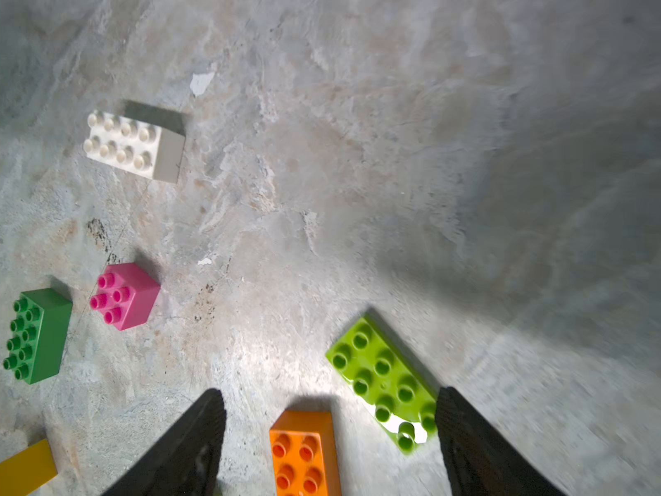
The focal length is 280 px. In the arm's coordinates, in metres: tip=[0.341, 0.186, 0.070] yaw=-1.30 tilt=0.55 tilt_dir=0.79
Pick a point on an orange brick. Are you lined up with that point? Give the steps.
Orange brick: at (300, 432)
Spot straight below the gripper: (359, 343)
Error right in the picture ~ -0.034 m
Error up in the picture ~ -0.050 m
Picture right, in the arm's axes = (cos(yaw), sin(yaw)) = (cos(-1.30), sin(-1.30)) = (0.267, -0.964)
Picture up, in the arm's axes = (-sin(yaw), cos(yaw)) = (0.964, 0.267)
Move = error right * picture right + error up * picture up = -0.034 * (0.267, -0.964) + (-0.050) * (0.964, 0.267) = (-0.057, 0.019) m
Goal = tip + move = (0.341, 0.186) + (-0.057, 0.019) = (0.284, 0.205) m
Length of the move = sqrt((-0.057)**2 + 0.019**2) = 0.060 m
Lined up (within 0.02 m)? 0.060 >= 0.02, so no
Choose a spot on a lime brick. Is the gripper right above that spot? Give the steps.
Lime brick: at (369, 362)
Spot straight below the gripper: (359, 343)
Error right in the picture ~ 0.005 m
Error up in the picture ~ -0.010 m
Picture right, in the arm's axes = (cos(yaw), sin(yaw)) = (cos(-1.30), sin(-1.30)) = (0.267, -0.964)
Picture up, in the arm's axes = (-sin(yaw), cos(yaw)) = (0.964, 0.267)
Move = error right * picture right + error up * picture up = 0.005 * (0.267, -0.964) + (-0.010) * (0.964, 0.267) = (-0.008, -0.007) m
Goal = tip + move = (0.341, 0.186) + (-0.008, -0.007) = (0.333, 0.179) m
Length of the move = sqrt((-0.008)**2 + (-0.007)**2) = 0.011 m
Lined up (within 0.02 m)? 0.011 < 0.02, so yes
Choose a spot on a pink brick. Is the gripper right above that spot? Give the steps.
Pink brick: at (127, 295)
Spot straight below the gripper: (359, 343)
Error right in the picture ~ -0.161 m
Error up in the picture ~ 0.018 m
Picture right, in the arm's axes = (cos(yaw), sin(yaw)) = (cos(-1.30), sin(-1.30)) = (0.267, -0.964)
Picture up, in the arm's axes = (-sin(yaw), cos(yaw)) = (0.964, 0.267)
Move = error right * picture right + error up * picture up = -0.161 * (0.267, -0.964) + 0.018 * (0.964, 0.267) = (-0.026, 0.160) m
Goal = tip + move = (0.341, 0.186) + (-0.026, 0.160) = (0.315, 0.346) m
Length of the move = sqrt((-0.026)**2 + 0.160**2) = 0.162 m
Lined up (within 0.02 m)? 0.162 >= 0.02, so no
